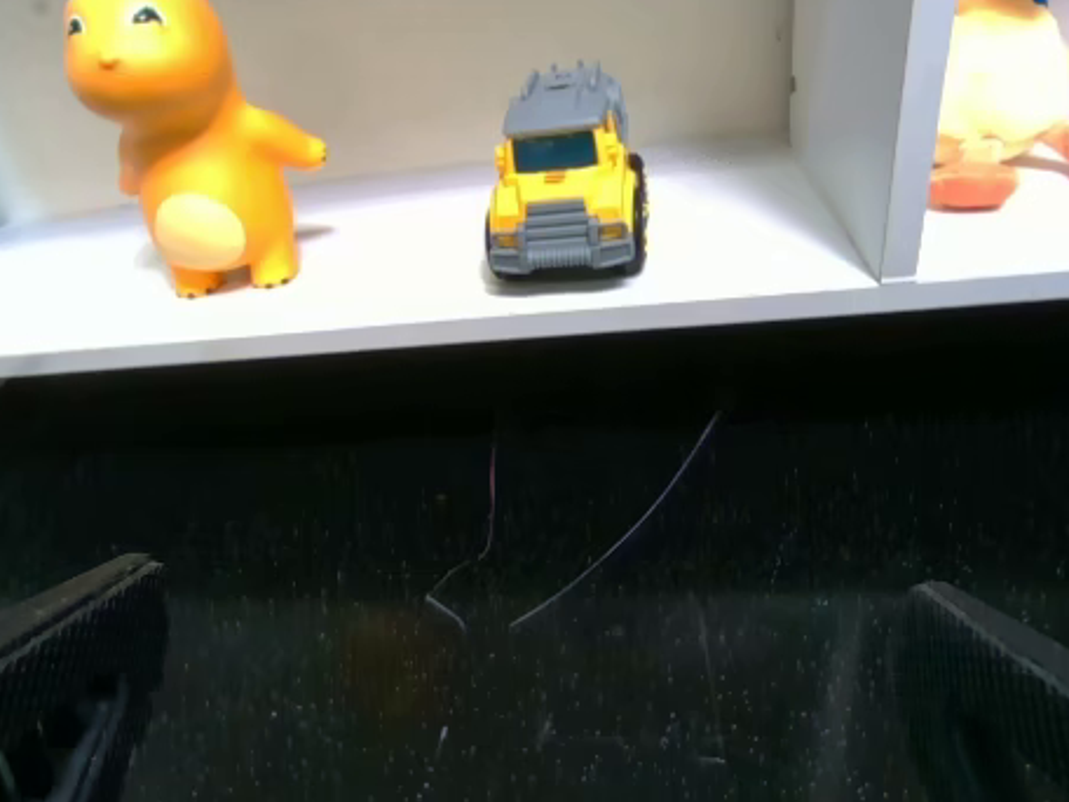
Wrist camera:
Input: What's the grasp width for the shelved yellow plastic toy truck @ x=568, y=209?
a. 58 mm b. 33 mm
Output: a.
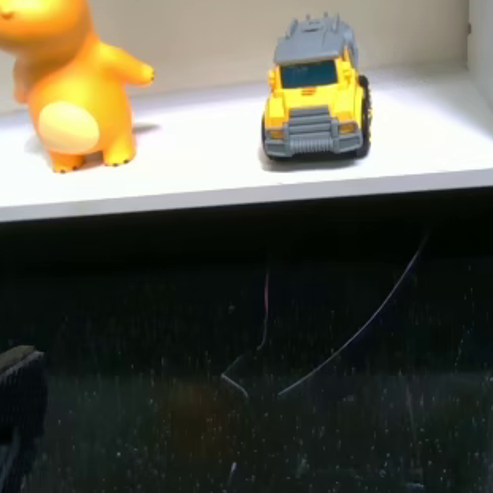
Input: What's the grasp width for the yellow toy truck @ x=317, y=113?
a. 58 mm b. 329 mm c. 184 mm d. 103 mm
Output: a.
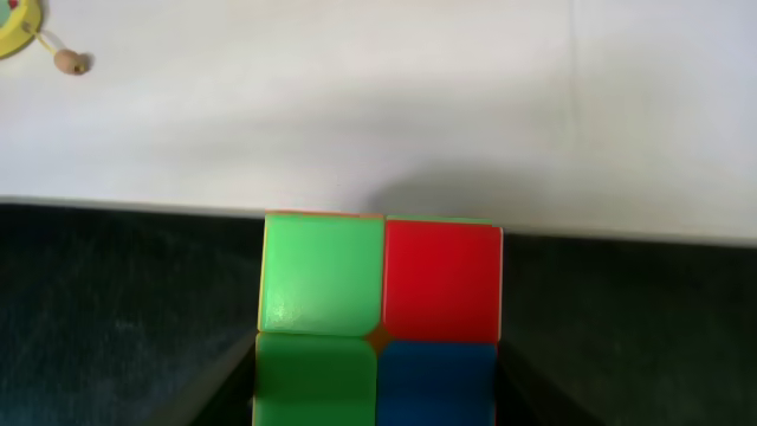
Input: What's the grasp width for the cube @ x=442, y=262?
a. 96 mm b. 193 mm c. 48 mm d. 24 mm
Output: d.
